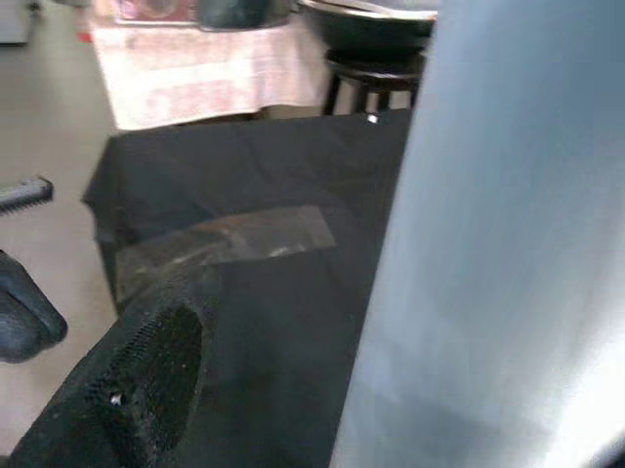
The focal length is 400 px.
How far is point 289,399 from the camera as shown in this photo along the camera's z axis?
0.804 feet

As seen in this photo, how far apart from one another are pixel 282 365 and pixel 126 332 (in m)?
0.21

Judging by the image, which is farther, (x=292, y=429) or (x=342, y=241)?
(x=342, y=241)

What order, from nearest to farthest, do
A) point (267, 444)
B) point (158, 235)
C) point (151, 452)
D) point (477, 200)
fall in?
1. point (477, 200)
2. point (151, 452)
3. point (267, 444)
4. point (158, 235)

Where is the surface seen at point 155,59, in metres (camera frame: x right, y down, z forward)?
(-0.303, -0.329, 0.762)

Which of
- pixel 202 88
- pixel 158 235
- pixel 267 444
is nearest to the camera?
pixel 267 444

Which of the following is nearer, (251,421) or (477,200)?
(477,200)

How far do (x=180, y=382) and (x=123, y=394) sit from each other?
0.01 m

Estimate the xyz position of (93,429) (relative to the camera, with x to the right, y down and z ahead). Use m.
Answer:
(-0.033, 0.030, 0.059)

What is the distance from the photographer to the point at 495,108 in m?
0.04

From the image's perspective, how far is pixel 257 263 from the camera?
0.33 metres

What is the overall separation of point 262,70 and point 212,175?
53.7 centimetres

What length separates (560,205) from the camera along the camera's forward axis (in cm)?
3.9

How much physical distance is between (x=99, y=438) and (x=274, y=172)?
1.301 feet

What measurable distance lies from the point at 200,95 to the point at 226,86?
5.8cm

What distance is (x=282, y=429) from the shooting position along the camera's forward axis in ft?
0.76

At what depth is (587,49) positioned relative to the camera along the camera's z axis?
0.106 feet

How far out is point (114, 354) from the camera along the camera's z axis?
2.59 inches

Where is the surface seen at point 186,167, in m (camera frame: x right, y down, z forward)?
(-0.138, -0.069, 0.433)

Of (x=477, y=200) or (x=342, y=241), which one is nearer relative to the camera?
(x=477, y=200)

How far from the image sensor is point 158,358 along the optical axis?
0.07m

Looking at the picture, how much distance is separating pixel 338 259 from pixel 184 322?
276 mm

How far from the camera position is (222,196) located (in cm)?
39.9
